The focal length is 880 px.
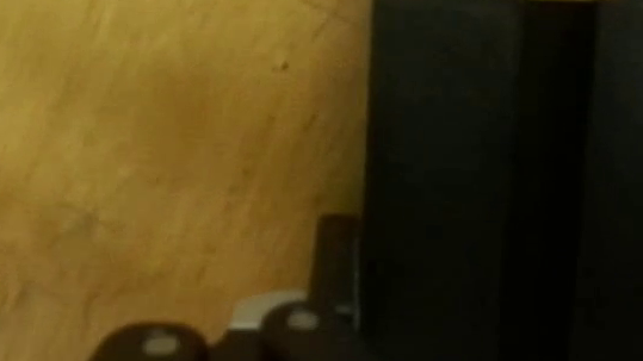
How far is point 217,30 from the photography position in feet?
0.54

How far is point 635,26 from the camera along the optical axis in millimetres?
144

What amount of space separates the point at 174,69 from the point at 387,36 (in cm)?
4.4

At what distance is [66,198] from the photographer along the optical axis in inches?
6.86

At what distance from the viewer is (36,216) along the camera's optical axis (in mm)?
176

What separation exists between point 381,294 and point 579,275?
3.5 cm

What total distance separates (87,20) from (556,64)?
0.288 feet

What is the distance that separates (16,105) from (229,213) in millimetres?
46

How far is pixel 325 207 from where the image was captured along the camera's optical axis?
170 millimetres

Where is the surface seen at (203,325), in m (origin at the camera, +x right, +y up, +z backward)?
(-0.023, -0.029, -0.177)

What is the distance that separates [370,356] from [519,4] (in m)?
0.07

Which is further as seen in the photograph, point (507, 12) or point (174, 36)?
point (174, 36)

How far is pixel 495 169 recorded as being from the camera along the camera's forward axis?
14.9cm

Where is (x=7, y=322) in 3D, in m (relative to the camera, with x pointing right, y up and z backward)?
(-0.062, -0.028, -0.180)

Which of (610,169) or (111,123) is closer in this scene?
(610,169)

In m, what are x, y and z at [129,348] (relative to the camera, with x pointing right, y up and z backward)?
(-0.024, -0.021, -0.114)

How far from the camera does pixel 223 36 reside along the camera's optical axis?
0.17 meters

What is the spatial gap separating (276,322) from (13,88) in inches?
3.21

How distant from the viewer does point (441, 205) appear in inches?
5.95

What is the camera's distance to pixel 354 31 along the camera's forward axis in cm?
16.4
